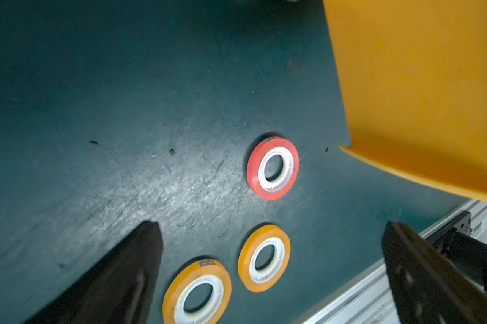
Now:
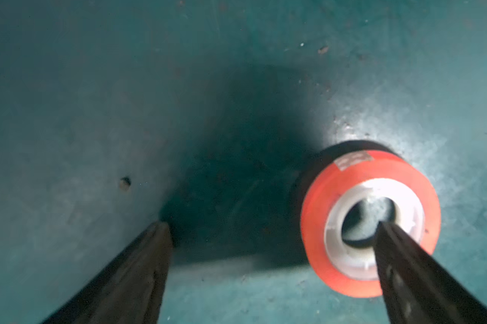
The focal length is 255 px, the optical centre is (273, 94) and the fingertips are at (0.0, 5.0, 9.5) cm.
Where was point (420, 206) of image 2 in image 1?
[292, 159]
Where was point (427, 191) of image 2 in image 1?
[294, 152]
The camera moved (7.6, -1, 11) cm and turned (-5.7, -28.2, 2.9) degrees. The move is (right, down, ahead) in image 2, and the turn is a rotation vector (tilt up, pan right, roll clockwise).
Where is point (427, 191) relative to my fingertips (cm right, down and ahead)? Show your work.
In image 1: (294, 152)
Lens distortion: small, but non-square pixels can throw off triangulation
Estimated depth: about 9.4 cm
Right of the camera: about 5.7 cm
Down from the camera: about 3.4 cm
Offset = (right, down, depth) - fingertips = (5.7, 3.4, 9.4) - (0.0, 5.0, 9.5) = (5.7, -1.6, -0.1) cm
Between the fingers? no
